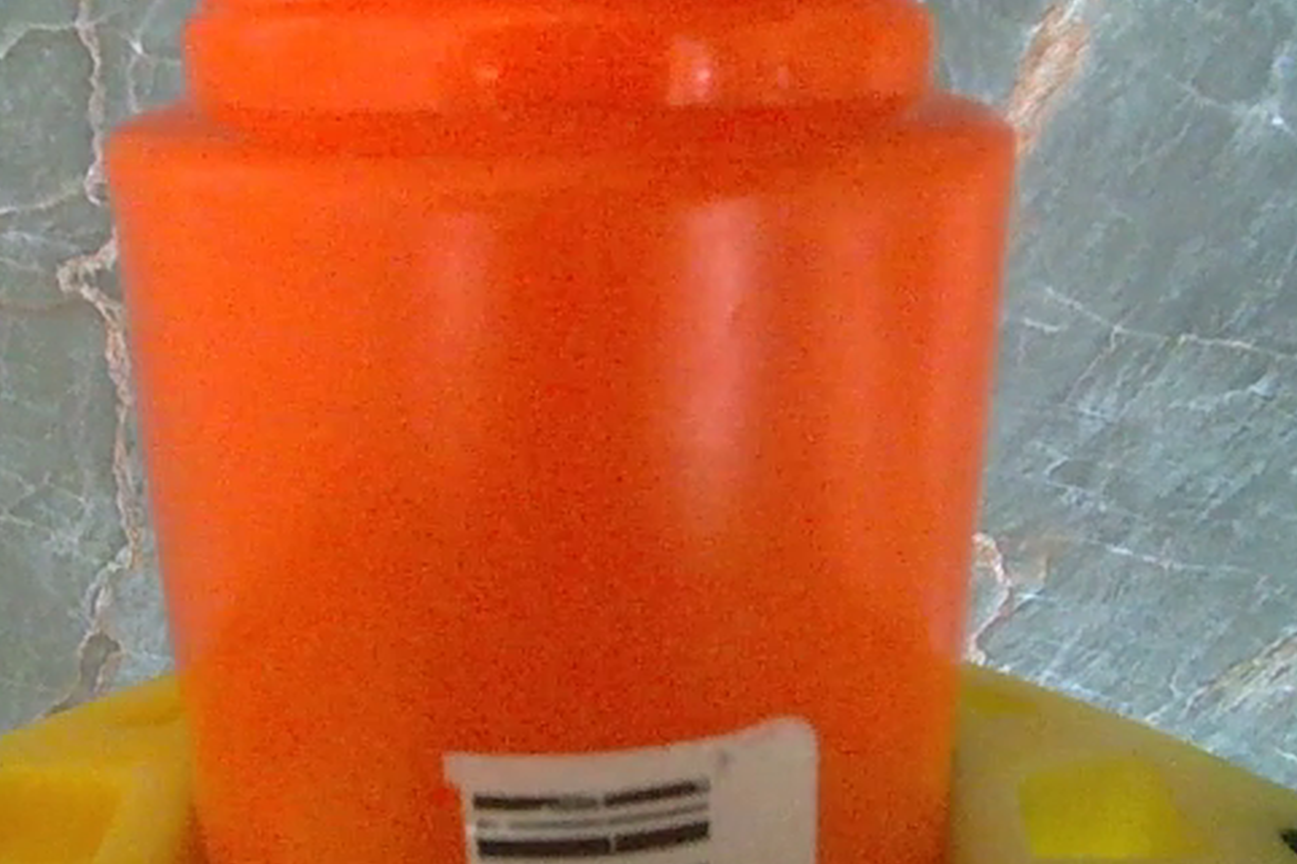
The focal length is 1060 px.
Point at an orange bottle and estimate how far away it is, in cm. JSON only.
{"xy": [563, 213], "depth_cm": 4.6}
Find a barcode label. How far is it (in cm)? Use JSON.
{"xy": [676, 851], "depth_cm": 5.5}
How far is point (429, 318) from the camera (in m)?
0.05
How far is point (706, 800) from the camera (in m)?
0.06
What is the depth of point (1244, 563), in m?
0.14
